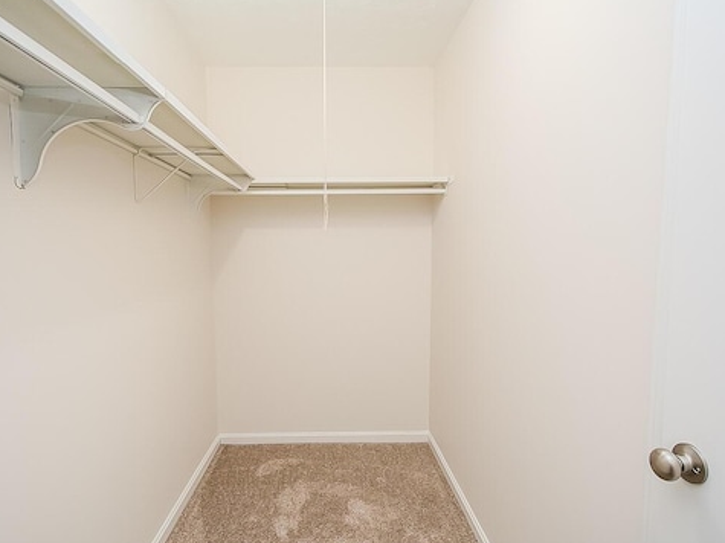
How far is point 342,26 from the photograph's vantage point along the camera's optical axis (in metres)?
2.13

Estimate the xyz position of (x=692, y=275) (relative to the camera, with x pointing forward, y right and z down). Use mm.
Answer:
(762, 611, 9)

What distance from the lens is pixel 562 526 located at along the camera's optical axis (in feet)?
4.01

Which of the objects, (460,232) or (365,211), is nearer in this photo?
(460,232)

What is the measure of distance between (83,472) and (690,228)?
178cm

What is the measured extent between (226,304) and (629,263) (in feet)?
7.73

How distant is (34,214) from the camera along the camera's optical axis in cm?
94

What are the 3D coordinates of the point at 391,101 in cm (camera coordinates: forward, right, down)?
(268, 18, -121)

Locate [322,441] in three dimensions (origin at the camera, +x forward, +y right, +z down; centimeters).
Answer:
(274, -32, 130)

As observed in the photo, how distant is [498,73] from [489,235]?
693 mm

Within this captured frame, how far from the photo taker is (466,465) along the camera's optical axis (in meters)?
2.06

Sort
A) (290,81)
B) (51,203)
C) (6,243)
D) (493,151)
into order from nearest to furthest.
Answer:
(6,243) → (51,203) → (493,151) → (290,81)

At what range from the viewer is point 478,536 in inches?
72.8

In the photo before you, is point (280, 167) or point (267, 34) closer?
point (267, 34)

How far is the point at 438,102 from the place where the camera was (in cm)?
259

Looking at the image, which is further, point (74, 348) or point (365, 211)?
point (365, 211)

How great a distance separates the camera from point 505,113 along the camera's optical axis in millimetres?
1597

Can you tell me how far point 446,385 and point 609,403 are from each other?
4.74 feet

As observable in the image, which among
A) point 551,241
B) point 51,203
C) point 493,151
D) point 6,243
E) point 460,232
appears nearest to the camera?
point 6,243

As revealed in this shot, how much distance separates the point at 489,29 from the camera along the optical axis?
178cm

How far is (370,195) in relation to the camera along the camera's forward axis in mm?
2687

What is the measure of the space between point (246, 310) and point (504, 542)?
1997mm

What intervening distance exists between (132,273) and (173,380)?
72 centimetres
